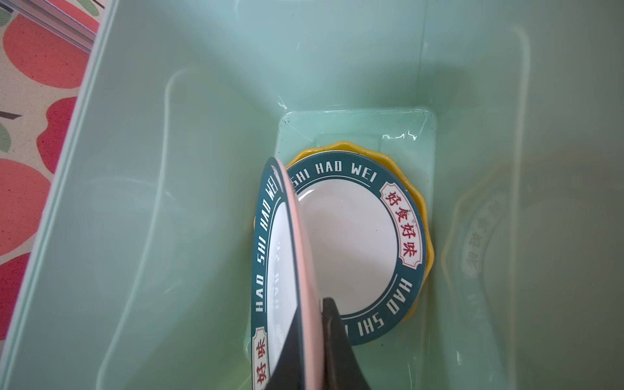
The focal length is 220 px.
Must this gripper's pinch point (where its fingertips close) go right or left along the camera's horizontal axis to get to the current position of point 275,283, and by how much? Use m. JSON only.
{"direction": "left", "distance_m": 0.030}

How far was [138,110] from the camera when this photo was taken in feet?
0.511

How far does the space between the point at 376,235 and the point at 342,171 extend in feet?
0.236

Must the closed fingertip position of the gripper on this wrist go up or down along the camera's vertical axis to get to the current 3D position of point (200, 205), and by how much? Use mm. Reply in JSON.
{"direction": "up", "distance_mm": 33}

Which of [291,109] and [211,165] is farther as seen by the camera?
[291,109]

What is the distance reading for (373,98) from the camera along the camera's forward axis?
9.88 inches

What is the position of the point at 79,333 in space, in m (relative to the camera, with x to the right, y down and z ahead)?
(-0.145, 0.085, 0.134)

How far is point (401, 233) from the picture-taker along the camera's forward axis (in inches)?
8.14

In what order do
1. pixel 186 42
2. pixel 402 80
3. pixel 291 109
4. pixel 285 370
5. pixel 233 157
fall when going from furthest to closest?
pixel 291 109, pixel 233 157, pixel 402 80, pixel 186 42, pixel 285 370

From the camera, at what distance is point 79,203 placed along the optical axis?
0.433ft

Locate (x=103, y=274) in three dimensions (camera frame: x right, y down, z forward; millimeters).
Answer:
(-139, 54, 143)

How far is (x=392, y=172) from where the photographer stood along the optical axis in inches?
8.69

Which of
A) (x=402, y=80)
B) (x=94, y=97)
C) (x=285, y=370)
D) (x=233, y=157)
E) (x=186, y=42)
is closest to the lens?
(x=285, y=370)

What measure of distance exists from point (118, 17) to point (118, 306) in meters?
0.182

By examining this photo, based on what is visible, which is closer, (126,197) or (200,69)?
(126,197)

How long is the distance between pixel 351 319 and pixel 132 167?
0.715 ft

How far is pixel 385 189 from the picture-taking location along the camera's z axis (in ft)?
0.711

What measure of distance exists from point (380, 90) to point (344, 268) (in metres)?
0.181

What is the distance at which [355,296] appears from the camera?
0.216 m

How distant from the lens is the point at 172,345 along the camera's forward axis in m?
0.187

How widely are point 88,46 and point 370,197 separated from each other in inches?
26.79

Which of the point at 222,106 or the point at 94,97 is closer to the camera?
the point at 94,97

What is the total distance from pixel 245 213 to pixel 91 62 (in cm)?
17.1

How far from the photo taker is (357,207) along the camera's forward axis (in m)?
0.233

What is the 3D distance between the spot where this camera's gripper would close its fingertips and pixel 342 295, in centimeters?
14.0

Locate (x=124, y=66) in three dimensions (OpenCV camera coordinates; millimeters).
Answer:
(-129, -76, 147)

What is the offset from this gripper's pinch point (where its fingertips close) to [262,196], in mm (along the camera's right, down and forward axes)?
(-39, -43, 74)
